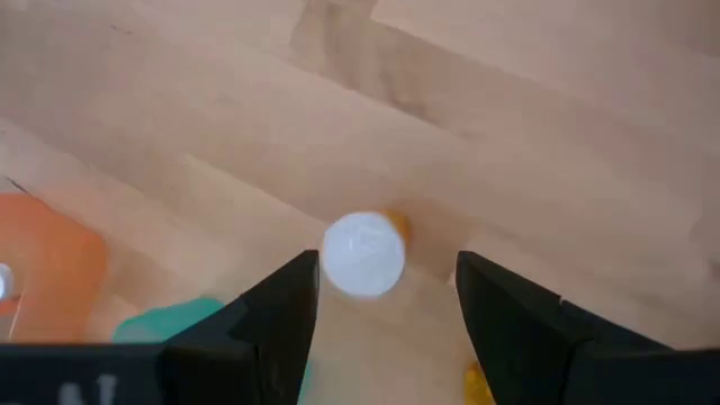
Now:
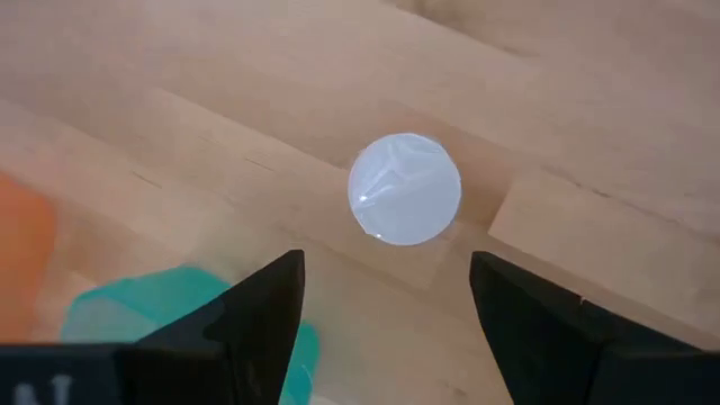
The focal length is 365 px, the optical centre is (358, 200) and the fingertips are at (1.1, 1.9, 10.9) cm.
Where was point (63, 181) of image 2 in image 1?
[112, 223]
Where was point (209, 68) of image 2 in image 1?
[227, 139]
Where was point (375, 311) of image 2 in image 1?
[356, 344]
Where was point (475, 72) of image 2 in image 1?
[436, 151]
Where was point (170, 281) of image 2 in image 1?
[193, 312]
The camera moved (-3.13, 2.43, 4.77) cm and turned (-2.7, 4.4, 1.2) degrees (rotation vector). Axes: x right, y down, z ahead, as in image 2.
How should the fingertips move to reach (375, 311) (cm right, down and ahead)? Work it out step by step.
Match in image 1: (356, 344)
Lens distortion: small
Without the rotation = (356, 344) rotated by (2.7, -4.4, -1.2) degrees = (331, 325)
Disparity in x = 331 - 375 = -44 px
Pixels from centre = 331 - 358 = -27 px
Depth = (focal length × move right - pixels from centre × move ahead) / disparity = (365 × (-3.13) - (-27) × 4.77) / (-44) = (-1142.45 - (-128.79)) / (-44) = -1013.66 / (-44) = 23.0 cm
Right of the camera = (x - centre x) × depth / focal length = (375 - 358) × 23.0 / 365 = 1.1 cm
Down from the camera = (y - centre y) × depth / focal length = (311 - 200) × 23.0 / 365 = 7.0 cm
From the fingertips = (right, down, depth) - fingertips = (1.1, 7.0, 23.0) - (1.1, 1.9, 10.9) = (0.0, 5.1, 12.1) cm
Between the fingers? no
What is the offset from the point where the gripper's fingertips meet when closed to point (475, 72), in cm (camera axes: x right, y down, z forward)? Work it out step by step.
Match in image 1: (436, 151)
Lens distortion: small
Without the rotation = (436, 151) rotated by (2.7, -4.4, -1.2) degrees = (406, 133)
Disparity in x = 406 - 475 = -69 px
Pixels from centre = 406 - 358 = 48 px
Depth = (focal length × move right - pixels from centre × move ahead) / disparity = (365 × (-3.13) - 48 × 4.77) / (-69) = (-1142.45 - 228.96) / (-69) = -1371.41 / (-69) = 19.9 cm
Right of the camera = (x - centre x) × depth / focal length = (475 - 358) × 19.9 / 365 = 6.4 cm
Down from the camera = (y - centre y) × depth / focal length = (72 - 200) × 19.9 / 365 = -7.0 cm
From the fingertips = (right, down, depth) - fingertips = (6.4, -7.0, 19.9) - (1.1, 1.9, 10.9) = (5.3, -8.9, 9.0) cm
Between the fingers? no
